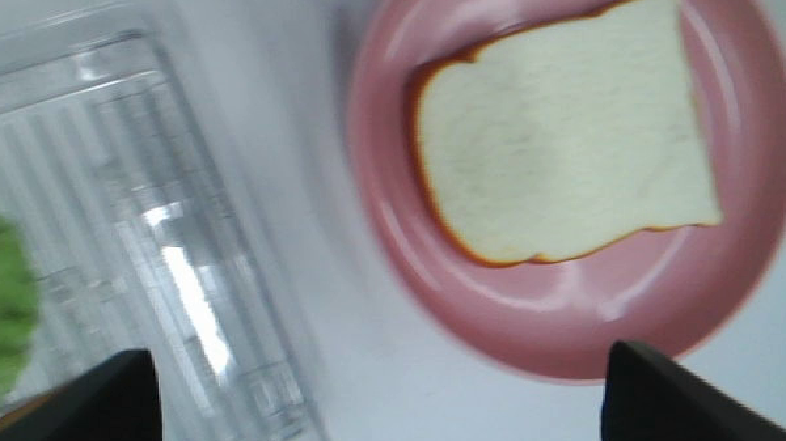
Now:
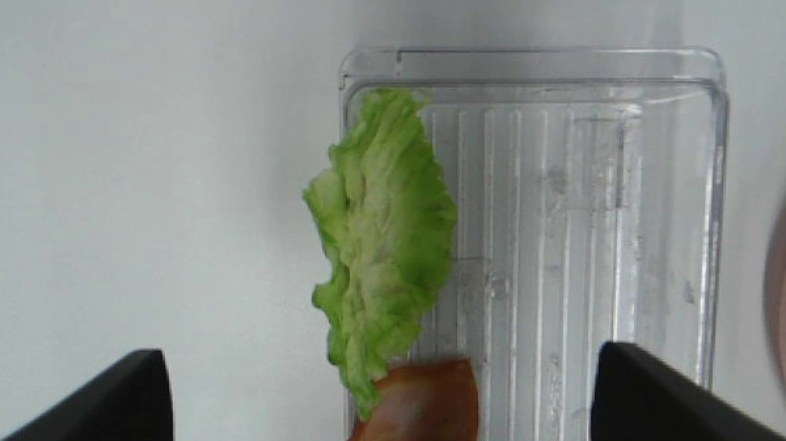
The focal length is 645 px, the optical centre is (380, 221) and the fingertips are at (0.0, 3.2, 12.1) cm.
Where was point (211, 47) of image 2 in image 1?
out of view
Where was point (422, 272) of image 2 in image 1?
[4, 303]
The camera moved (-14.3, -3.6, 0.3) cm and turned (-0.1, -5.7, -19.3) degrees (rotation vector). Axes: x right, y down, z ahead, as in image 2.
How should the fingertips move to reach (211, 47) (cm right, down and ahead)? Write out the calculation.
In image 1: out of view, so can't triangulate
Depth by eye ~ 25.9 cm
Right of the camera = (x - centre x) * depth / focal length = (211 - 380) * 25.9 / 645 = -6.8 cm
Down from the camera = (y - centre y) * depth / focal length = (47 - 221) * 25.9 / 645 = -7.0 cm
Offset = (right, down, depth) - fingertips = (-6.8, -7.0, 25.9) - (0.0, 3.2, 12.1) = (-6.8, -10.2, 13.8) cm
Between the fingers? no
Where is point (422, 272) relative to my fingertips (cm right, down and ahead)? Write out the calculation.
In image 1: (4, 303)
Lens distortion: small
Corrected for the turn = (4, 303) rotated by (0.1, 5.7, 19.3) degrees = (79, 186)
Shift in x = 79 - 422 = -343 px
Pixels from centre = 79 - 380 = -301 px
Depth = (focal length * move right - pixels from centre * move ahead) / shift = (645 * (-14.3) - (-301) * 0.3) / (-343) = (-9223.5 - (-90.3)) / (-343) = -9133.2 / (-343) = 26.6 cm
Right of the camera = (x - centre x) * depth / focal length = (422 - 380) * 26.6 / 645 = 1.7 cm
Down from the camera = (y - centre y) * depth / focal length = (272 - 221) * 26.6 / 645 = 2.1 cm
Offset = (right, down, depth) - fingertips = (1.7, 2.1, 26.6) - (0.0, 3.2, 12.1) = (1.7, -1.1, 14.5) cm
Between the fingers? no
